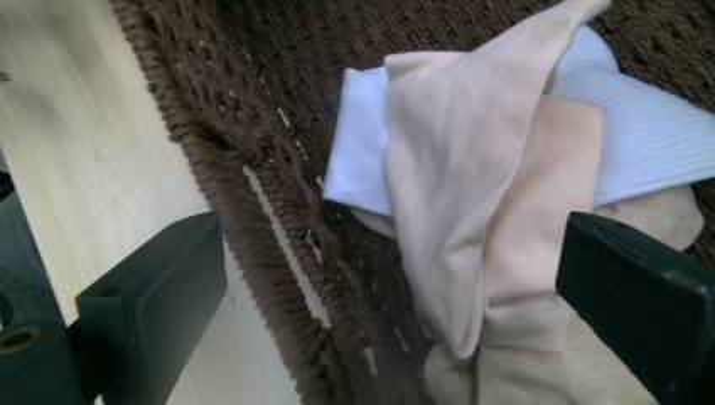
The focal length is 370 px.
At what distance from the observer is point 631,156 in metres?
0.161

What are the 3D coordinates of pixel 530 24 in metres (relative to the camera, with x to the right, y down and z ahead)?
(0.068, -0.070, 0.141)

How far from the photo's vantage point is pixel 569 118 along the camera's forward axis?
6.38 inches

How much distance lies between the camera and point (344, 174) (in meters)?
0.195

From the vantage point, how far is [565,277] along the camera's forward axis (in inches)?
3.62

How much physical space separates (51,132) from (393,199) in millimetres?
269

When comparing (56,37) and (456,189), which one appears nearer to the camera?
(456,189)

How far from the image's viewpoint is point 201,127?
0.424ft

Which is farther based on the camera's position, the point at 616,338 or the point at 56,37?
the point at 56,37

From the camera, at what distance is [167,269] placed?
6.8 cm

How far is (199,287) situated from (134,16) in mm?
106

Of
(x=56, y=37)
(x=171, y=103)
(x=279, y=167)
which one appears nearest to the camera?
(x=171, y=103)

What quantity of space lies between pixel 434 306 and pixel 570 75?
134 mm

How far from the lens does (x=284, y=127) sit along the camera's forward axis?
232mm

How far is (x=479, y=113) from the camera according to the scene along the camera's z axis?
14.3 cm

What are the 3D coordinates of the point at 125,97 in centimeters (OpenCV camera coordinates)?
(-16.8, -7.7, 26.4)

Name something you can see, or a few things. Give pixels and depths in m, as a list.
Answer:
- ribbed white cloth (641, 134): 0.161 m

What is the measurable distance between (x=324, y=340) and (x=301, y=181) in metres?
0.082
